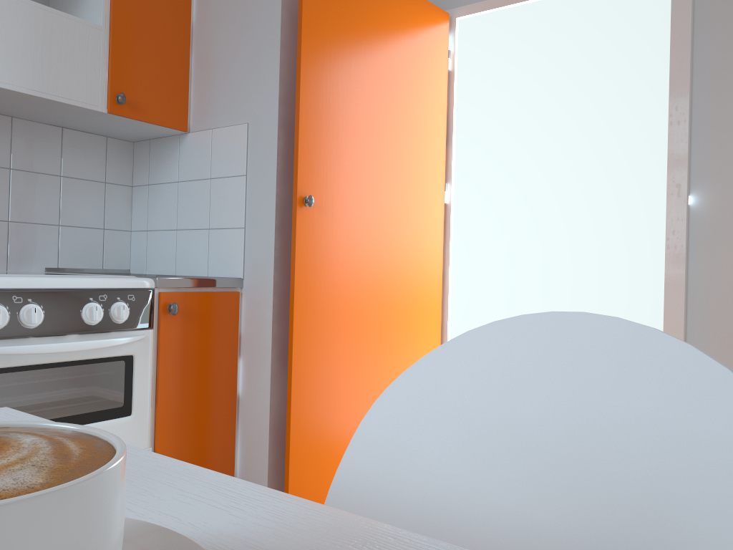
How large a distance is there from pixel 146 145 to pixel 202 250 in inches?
22.0

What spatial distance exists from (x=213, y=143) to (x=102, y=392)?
1.00 m

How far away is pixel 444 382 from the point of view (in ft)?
1.74

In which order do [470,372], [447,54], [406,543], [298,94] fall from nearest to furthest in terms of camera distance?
[406,543], [470,372], [298,94], [447,54]

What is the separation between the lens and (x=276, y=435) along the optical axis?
2.19m

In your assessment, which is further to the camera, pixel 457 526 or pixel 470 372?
pixel 470 372

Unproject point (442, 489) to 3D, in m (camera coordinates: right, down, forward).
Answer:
(0.07, 0.17, 0.49)

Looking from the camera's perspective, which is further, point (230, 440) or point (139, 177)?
point (139, 177)

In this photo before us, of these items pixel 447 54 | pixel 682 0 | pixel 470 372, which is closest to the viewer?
pixel 470 372

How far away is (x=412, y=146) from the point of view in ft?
8.40

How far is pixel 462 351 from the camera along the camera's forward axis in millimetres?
527

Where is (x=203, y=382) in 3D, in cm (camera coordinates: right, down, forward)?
(-48, 38, 211)

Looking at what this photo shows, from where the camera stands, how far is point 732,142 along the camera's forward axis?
84.9 inches

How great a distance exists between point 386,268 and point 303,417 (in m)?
0.67

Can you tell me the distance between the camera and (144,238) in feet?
8.49

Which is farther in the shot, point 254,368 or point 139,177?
point 139,177

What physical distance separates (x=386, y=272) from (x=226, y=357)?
691mm

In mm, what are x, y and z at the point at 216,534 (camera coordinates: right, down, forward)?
(-60, 122, 291)

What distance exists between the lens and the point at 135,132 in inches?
97.0

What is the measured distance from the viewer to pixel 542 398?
0.45 metres

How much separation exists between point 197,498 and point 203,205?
212 cm

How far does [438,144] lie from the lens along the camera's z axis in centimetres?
270

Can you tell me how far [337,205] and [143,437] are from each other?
99 cm
